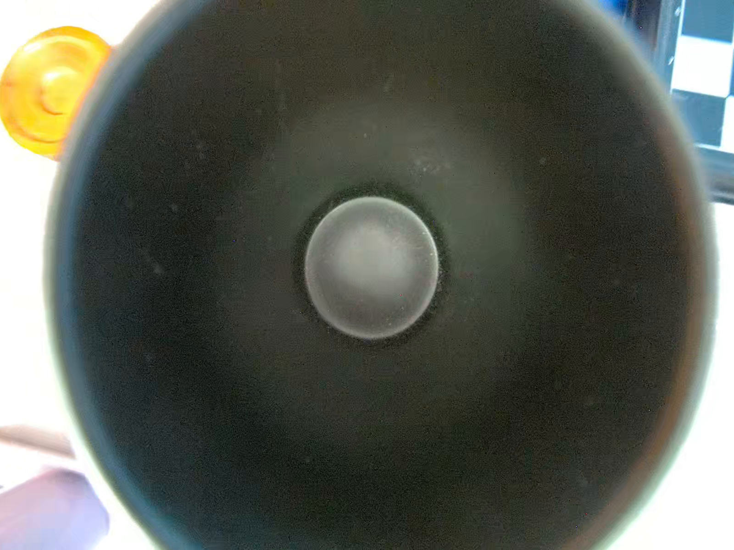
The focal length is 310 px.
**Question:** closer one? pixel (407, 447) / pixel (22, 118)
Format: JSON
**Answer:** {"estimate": "pixel (407, 447)"}

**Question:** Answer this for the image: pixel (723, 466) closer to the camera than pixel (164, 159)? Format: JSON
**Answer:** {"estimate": false}

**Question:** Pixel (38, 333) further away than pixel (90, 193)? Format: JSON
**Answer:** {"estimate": true}

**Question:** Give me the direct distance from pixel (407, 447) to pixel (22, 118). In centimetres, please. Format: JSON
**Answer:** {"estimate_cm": 38.5}

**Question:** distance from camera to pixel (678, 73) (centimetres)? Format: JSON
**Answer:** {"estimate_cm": 20.7}

